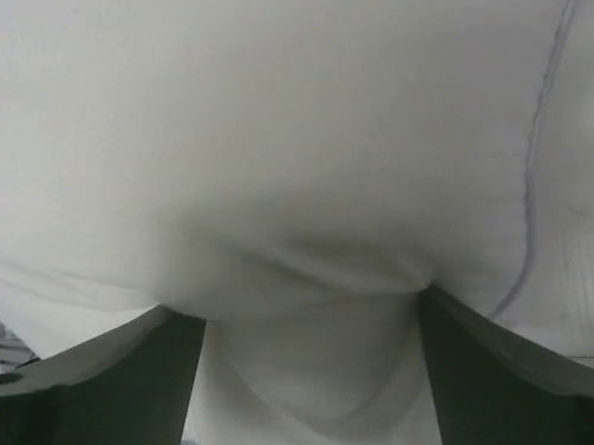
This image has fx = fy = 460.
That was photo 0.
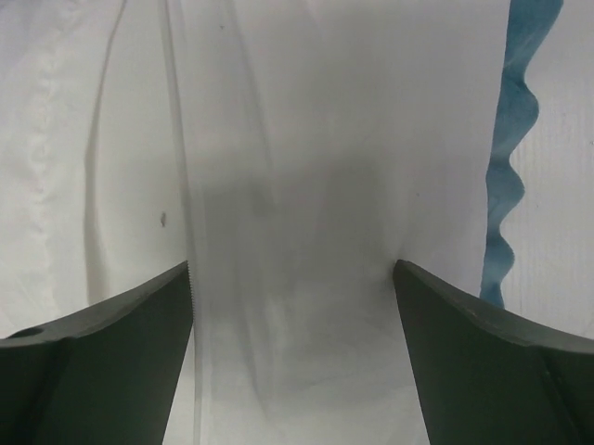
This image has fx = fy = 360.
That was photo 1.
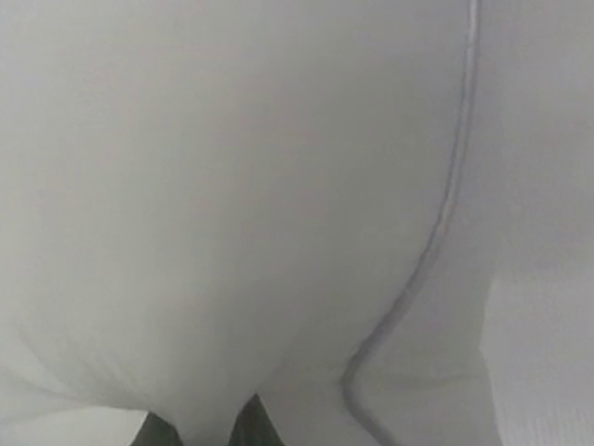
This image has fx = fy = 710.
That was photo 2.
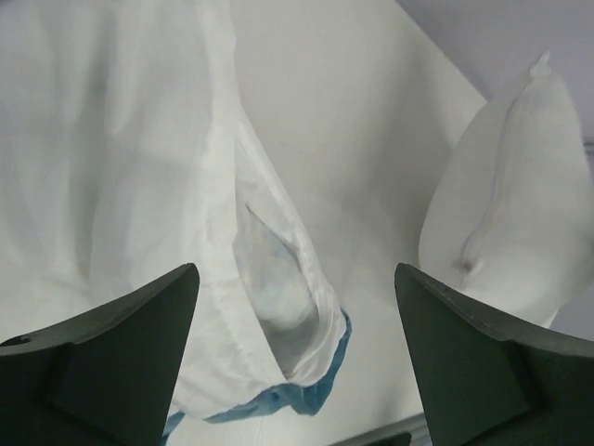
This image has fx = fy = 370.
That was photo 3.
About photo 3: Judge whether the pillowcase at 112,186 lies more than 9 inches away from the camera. yes
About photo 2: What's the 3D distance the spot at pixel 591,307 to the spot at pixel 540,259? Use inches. Best guess: 1.4 inches.
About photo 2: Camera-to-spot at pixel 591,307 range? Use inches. I'd say 15.0 inches.
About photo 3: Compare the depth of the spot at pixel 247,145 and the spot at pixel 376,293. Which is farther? Farther: the spot at pixel 376,293
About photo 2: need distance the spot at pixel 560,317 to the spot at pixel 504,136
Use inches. roughly 3.9 inches
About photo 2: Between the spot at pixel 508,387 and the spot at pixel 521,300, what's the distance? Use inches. I get 1.9 inches.
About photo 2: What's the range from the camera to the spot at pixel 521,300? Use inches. Close to 15.5 inches.
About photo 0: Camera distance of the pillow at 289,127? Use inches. 5.9 inches.
